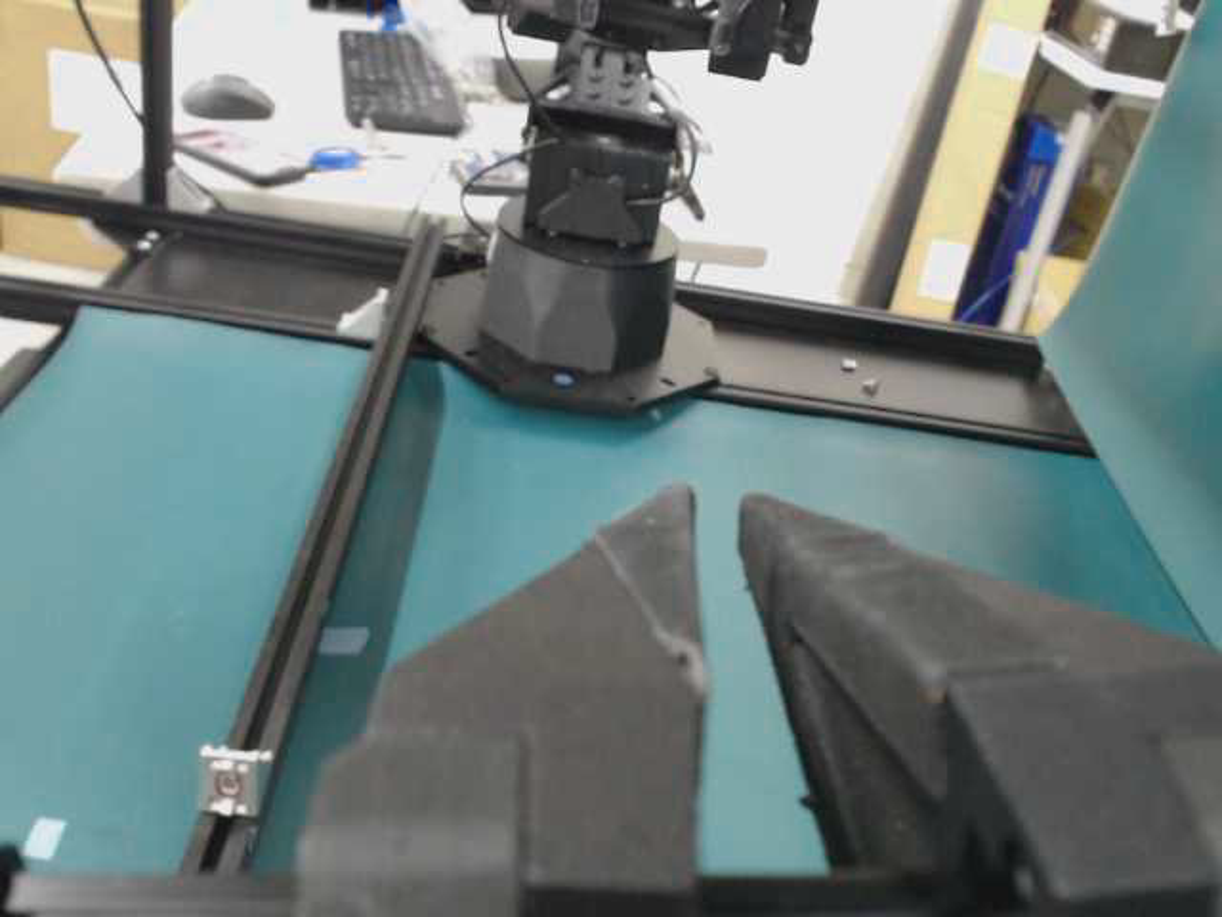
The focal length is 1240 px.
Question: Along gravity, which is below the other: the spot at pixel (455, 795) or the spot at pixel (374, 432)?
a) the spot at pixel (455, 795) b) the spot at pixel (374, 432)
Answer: b

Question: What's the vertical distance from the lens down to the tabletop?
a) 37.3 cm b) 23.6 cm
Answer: a

